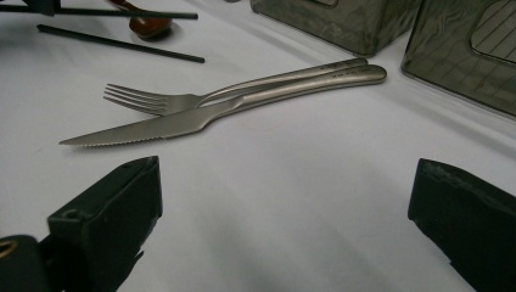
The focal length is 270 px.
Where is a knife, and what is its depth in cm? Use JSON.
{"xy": [179, 124], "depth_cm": 18.0}
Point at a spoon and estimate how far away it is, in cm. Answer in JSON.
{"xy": [149, 27], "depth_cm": 25.8}
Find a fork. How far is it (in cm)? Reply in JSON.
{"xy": [160, 105], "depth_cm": 19.6}
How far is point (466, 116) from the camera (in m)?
0.159
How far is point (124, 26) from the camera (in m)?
0.300
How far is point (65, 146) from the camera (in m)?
0.186
